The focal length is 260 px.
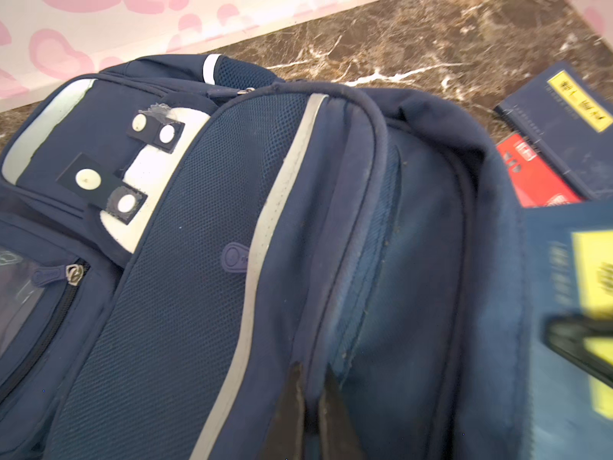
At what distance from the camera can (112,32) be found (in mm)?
325

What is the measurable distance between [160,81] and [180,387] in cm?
25.0

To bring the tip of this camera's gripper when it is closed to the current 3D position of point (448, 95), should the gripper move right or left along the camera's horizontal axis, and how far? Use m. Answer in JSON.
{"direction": "right", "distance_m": 0.196}

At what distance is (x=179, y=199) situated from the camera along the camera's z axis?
0.511 feet

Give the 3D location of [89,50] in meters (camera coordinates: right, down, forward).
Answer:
(-0.277, -0.214, 0.329)

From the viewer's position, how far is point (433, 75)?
1.191 feet

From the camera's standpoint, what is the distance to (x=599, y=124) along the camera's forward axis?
33.9 cm

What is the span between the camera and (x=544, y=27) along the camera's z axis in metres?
0.406

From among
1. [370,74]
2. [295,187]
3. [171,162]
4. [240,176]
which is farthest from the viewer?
[370,74]

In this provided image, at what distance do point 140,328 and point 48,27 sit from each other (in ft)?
1.215

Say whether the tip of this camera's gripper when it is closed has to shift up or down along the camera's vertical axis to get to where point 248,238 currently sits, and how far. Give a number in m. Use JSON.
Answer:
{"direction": "up", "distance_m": 0.047}

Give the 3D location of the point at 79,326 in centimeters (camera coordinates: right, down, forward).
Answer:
(-16.1, 6.4, 18.3)

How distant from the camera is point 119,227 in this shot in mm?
188

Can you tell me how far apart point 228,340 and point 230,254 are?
0.129ft

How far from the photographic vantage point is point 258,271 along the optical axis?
0.394 feet

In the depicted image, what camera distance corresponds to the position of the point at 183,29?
355 millimetres

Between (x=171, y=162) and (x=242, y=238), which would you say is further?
(x=171, y=162)

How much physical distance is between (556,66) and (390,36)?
0.779ft

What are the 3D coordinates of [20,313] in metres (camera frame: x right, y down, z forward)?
(-0.205, 0.056, 0.185)

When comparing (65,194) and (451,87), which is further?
(451,87)

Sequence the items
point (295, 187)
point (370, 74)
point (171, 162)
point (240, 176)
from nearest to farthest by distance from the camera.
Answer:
1. point (295, 187)
2. point (240, 176)
3. point (171, 162)
4. point (370, 74)

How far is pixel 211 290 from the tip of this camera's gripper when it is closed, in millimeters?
68

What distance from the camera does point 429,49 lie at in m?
0.377

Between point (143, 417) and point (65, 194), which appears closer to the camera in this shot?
point (143, 417)

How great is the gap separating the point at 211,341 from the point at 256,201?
6.8 centimetres

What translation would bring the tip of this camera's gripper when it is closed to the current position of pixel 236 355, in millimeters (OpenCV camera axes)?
(-32, 3, 25)

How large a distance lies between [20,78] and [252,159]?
1.310 ft
